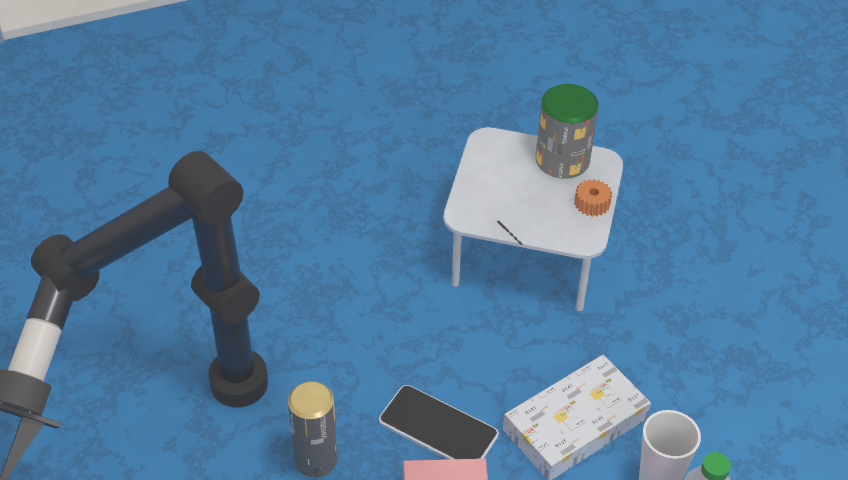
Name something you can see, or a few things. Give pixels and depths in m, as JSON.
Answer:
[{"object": "can", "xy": [566, 130], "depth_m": 1.733}, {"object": "phone", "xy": [437, 425], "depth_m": 1.684}]

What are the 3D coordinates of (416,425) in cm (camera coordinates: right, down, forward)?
(-0.9, 23.1, 168.4)

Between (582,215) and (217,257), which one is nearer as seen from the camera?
(217,257)

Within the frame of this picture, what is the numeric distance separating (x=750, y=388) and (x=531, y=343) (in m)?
0.287

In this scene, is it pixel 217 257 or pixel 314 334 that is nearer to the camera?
pixel 217 257

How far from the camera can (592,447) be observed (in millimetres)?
1656

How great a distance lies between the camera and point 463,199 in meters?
1.776

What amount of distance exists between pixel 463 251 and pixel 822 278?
0.497 m

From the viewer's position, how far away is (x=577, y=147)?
175.8 cm

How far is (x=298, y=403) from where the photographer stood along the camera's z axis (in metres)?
1.551

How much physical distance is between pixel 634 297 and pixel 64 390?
0.762 meters

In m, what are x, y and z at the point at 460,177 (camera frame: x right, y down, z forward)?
(0.049, -0.083, 1.803)

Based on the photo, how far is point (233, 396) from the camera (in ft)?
5.528

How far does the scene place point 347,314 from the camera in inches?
71.26

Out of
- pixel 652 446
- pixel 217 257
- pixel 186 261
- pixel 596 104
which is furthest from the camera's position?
pixel 186 261

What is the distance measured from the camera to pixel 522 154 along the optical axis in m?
1.833

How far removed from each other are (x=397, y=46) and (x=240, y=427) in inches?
29.83

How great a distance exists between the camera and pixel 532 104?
6.861ft
